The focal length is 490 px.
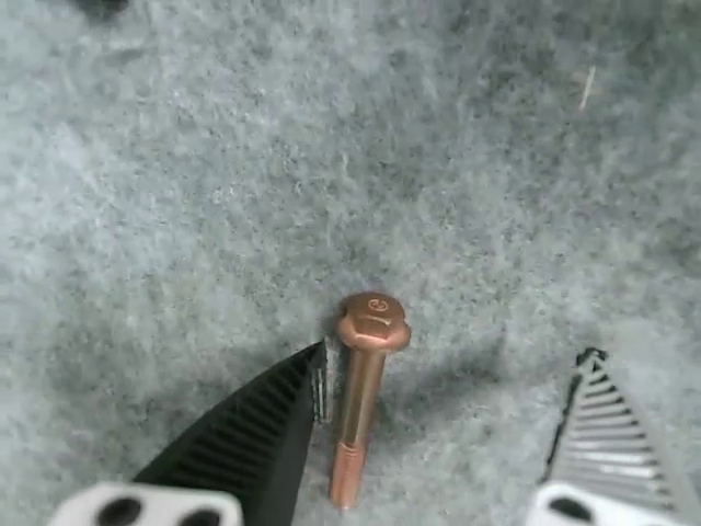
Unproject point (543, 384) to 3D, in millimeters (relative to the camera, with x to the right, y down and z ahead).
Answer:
(58, 36, 149)

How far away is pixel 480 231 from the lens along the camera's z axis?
0.424 ft

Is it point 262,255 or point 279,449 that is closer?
point 279,449

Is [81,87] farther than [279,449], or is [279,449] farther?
[81,87]

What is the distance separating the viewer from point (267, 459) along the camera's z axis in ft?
0.285

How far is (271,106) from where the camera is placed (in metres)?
0.119

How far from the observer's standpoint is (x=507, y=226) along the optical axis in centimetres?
12.8

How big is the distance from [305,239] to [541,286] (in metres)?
0.065

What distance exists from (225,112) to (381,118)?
38 mm

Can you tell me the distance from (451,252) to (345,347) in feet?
0.137

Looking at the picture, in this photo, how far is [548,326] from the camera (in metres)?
0.140

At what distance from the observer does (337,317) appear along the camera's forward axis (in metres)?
0.142

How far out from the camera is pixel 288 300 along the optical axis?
0.462 ft

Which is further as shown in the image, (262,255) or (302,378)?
(262,255)

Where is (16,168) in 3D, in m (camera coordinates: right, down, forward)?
(-0.086, -0.024, 0.128)

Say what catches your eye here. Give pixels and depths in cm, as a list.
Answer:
- copper bolt [364, 395]: 13.4 cm

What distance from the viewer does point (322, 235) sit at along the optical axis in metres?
0.132

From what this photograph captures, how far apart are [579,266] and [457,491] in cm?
8.9
